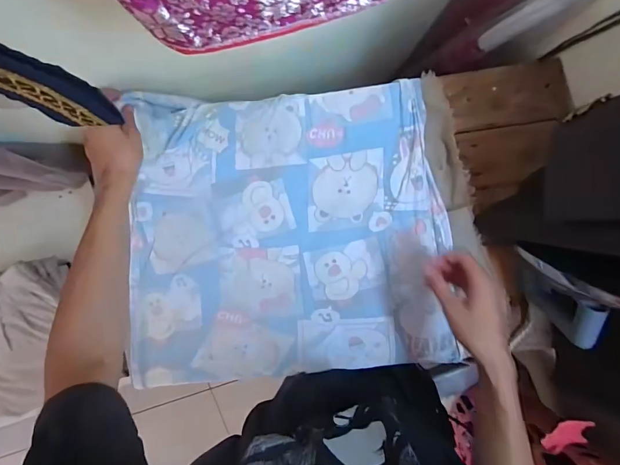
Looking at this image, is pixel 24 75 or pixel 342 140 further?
pixel 342 140

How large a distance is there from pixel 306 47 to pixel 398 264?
0.47 meters

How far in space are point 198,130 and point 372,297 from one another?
414 mm

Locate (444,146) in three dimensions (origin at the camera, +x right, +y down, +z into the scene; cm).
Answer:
(21.5, -13.8, 60.9)

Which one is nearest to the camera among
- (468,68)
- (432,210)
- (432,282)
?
(432,282)

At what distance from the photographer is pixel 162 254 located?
0.65 m

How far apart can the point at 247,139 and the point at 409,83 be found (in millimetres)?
283

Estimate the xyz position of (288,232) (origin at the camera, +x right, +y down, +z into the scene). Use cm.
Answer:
(-3.9, 0.0, 63.2)

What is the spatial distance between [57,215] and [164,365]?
0.44m

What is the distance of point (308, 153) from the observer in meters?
0.62

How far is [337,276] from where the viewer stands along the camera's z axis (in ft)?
2.08

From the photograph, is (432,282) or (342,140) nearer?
(432,282)

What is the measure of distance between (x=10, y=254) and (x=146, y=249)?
0.38 metres

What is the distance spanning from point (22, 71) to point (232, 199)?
0.42 metres

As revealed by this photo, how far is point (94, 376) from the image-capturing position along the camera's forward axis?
37.2 centimetres

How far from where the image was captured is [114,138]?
1.601ft

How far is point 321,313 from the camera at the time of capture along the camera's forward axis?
24.99 inches

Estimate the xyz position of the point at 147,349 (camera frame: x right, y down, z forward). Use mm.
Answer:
(-296, 212, 644)

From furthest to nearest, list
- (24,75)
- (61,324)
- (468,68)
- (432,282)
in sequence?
(468,68) > (432,282) > (61,324) > (24,75)

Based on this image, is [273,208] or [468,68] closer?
[273,208]

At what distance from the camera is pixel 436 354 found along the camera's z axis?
63.3 centimetres

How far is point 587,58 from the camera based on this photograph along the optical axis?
53.2cm

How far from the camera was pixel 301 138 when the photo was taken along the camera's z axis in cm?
61.8
